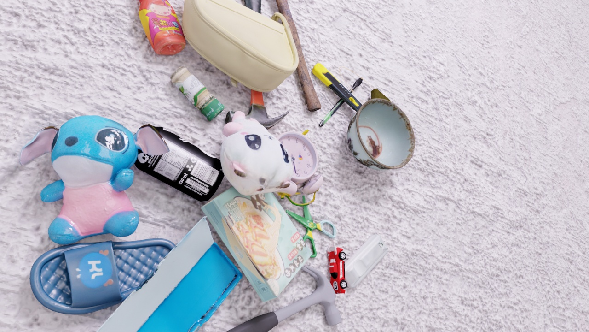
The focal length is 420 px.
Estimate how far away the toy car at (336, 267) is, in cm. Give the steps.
Edge pixels: (336, 247), (339, 293)
Real span ≈ 9.1 cm
Span in the image = √((339 − 336)² + (293 − 247)²) = 46 px
Depth = focal length × real span / span in the image = 420 × 9.1 / 46 = 83.1 cm
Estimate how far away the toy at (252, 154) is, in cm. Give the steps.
Edge pixels: (241, 111), (242, 194)
Real span ≈ 14.5 cm
Span in the image = √((242 − 241)² + (194 − 111)²) = 83 px
Depth = focal length × real span / span in the image = 420 × 14.5 / 83 = 73.4 cm
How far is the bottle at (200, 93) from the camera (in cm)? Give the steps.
Edge pixels: (175, 71), (218, 115)
Real span ≈ 11.5 cm
Span in the image = √((218 − 175)² + (115 − 71)²) = 62 px
Depth = focal length × real span / span in the image = 420 × 11.5 / 62 = 77.9 cm
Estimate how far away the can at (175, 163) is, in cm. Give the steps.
Edge pixels: (138, 149), (216, 191)
Real span ≈ 15.0 cm
Span in the image = √((216 − 138)² + (191 − 149)²) = 89 px
Depth = focal length × real span / span in the image = 420 × 15.0 / 89 = 70.8 cm
